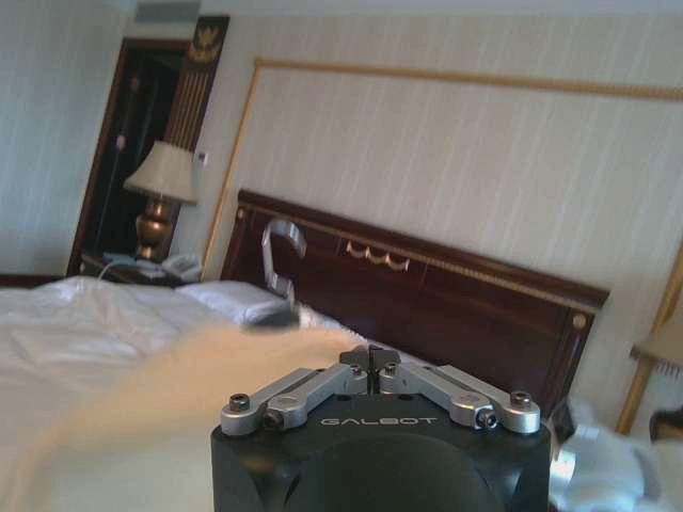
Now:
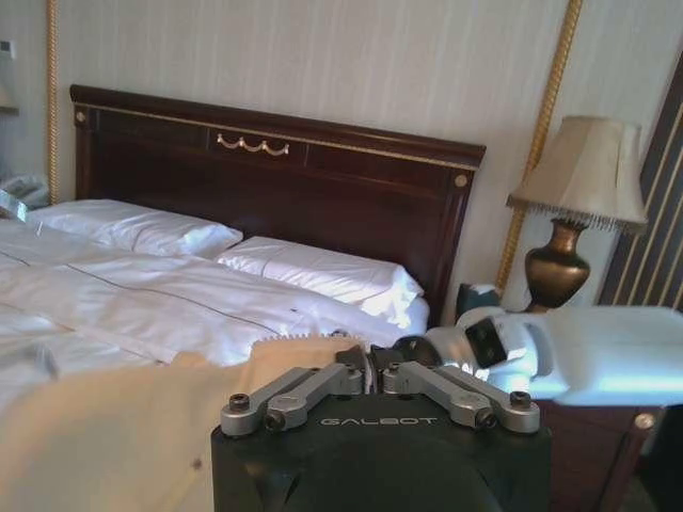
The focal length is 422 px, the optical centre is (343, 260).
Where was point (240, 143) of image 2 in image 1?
[366, 253]
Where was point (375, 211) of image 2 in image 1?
[484, 337]
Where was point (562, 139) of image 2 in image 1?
out of view
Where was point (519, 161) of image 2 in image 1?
[647, 312]
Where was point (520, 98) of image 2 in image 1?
[651, 250]
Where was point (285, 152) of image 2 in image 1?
[405, 267]
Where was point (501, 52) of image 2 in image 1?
[631, 204]
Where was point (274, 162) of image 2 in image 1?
[394, 275]
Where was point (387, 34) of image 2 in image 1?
[516, 177]
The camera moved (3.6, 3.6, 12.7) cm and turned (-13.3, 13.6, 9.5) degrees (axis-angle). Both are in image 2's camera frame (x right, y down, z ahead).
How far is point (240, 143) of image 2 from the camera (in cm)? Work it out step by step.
In image 1: (366, 253)
Lens distortion: small
Without the rotation = (366, 253) rotated by (13.3, -13.6, -9.5) degrees = (254, 157)
Parallax in x = 254 - 240 = 14 px
Pixels from centre = 254 - 343 = -89 px
Depth = (focal length * move right - pixels from centre * move ahead) / parallax = (422 * 3.6 - (-89) * 12.7) / 14 = (1519.2 - (-1130.3)) / 14 = 2649.5 / 14 = 189.2 cm
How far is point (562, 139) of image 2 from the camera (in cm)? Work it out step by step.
In image 1: out of view, so can't triangulate
Depth ~ 136.4 cm
